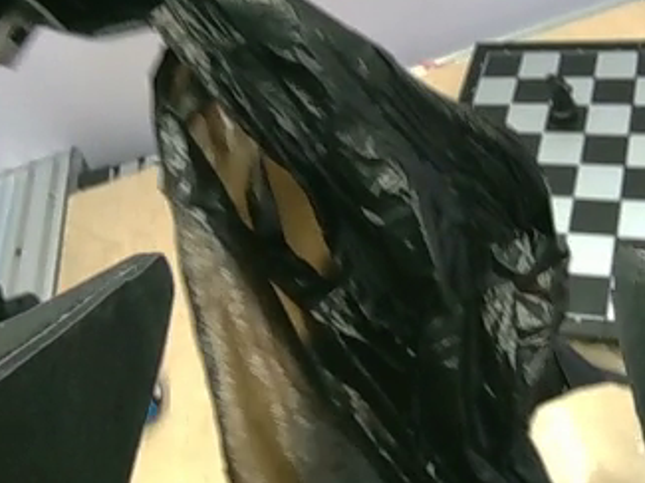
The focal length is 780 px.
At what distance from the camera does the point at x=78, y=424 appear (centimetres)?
The depth is 11.4 centimetres.
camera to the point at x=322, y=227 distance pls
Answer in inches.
It's about 7.2 inches away.
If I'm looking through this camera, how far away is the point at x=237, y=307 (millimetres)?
178 millimetres from the camera.
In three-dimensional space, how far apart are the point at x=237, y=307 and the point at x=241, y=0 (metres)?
It's about 0.073 metres.
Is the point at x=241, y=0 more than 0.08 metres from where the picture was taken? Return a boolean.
true
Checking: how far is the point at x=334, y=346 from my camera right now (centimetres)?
18.2 centimetres from the camera.
